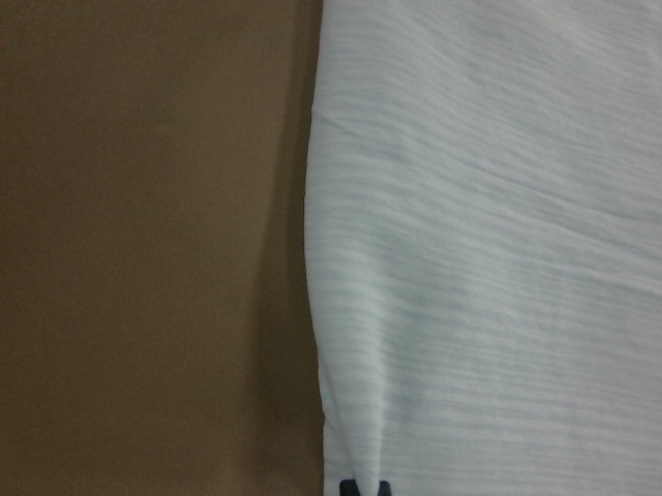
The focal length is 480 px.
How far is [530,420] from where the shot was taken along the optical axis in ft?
0.61

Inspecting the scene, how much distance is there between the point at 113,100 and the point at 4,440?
11.6 cm

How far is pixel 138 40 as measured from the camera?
175mm

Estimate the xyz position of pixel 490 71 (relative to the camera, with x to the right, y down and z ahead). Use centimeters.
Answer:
(6.8, -7.7, 20.5)

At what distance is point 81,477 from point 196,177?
0.340 feet

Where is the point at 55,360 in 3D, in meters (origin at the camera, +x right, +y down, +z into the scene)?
(-0.087, 0.035, 0.152)

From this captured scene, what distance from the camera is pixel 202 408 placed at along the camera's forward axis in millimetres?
159

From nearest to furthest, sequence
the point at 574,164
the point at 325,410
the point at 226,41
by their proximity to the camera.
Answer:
the point at 325,410
the point at 226,41
the point at 574,164

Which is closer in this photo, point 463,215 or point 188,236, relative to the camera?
point 188,236

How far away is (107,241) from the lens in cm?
16.1

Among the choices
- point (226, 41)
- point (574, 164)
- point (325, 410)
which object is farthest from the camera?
point (574, 164)

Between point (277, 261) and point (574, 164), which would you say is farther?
point (574, 164)

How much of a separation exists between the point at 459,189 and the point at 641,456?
132 millimetres

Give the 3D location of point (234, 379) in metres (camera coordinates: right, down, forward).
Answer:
(-0.033, 0.044, 0.163)

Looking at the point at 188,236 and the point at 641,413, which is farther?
the point at 641,413

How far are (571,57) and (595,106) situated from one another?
25 mm

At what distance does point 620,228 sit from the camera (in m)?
0.21

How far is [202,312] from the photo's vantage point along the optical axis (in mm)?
164

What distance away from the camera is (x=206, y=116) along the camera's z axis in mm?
177

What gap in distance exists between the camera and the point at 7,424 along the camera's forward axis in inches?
5.74

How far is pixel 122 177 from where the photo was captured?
0.544 feet

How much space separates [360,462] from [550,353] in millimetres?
92

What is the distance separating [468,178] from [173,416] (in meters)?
0.14
